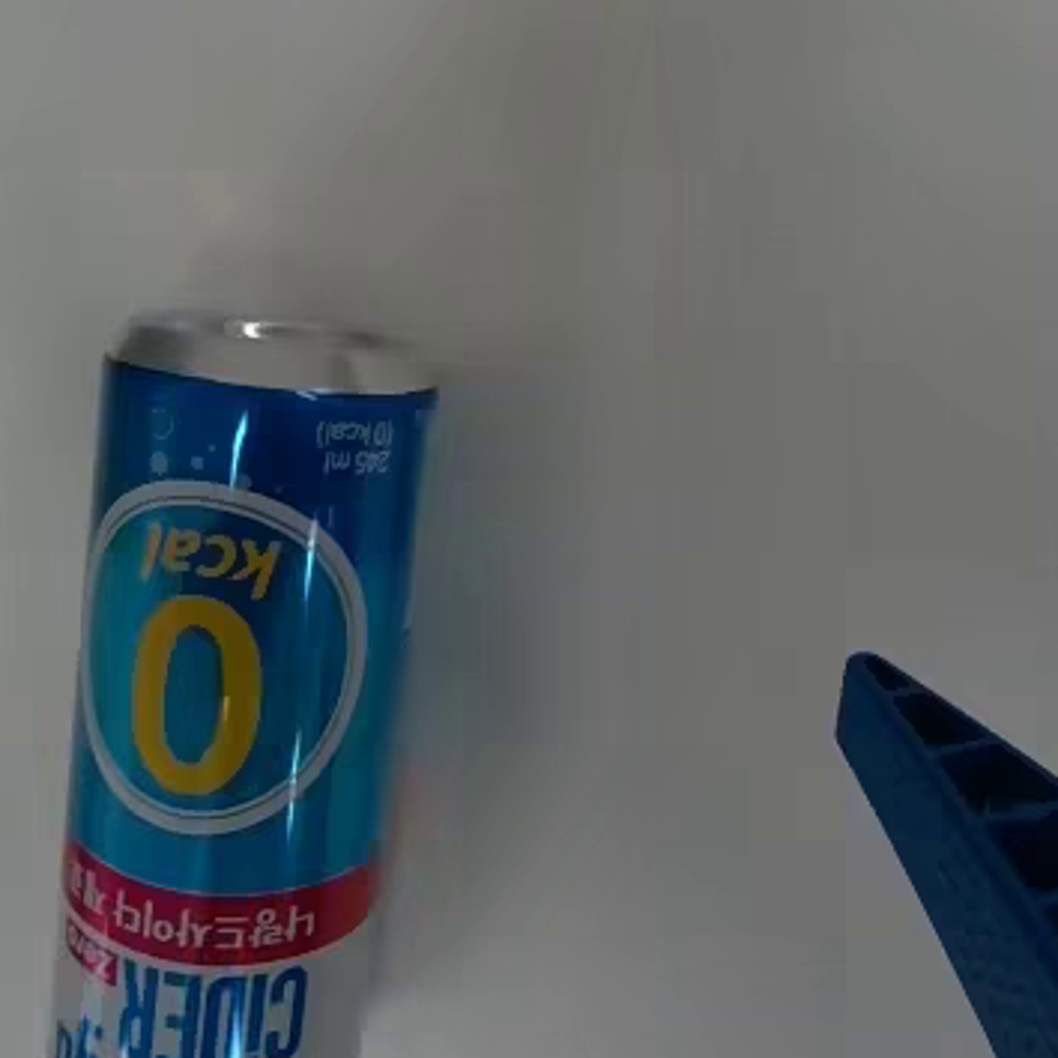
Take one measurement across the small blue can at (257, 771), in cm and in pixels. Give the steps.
Actual span ≈ 4.9 cm
Opposite edges: (73, 752), (388, 785)
Span in pixels = sqrt((388 - 73)^2 + (785 - 752)^2) = 317 px
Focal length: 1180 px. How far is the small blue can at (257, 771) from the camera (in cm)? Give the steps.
Depth = focal length * actual span / span in pixels = 1180 * 4.9 / 317 = 18.2 cm
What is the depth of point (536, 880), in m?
0.203
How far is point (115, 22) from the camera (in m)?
0.224
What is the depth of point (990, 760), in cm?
12.0
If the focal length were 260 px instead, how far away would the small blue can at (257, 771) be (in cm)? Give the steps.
Depth = focal length * actual span / span in pixels = 260 * 4.9 / 317 = 4.0 cm
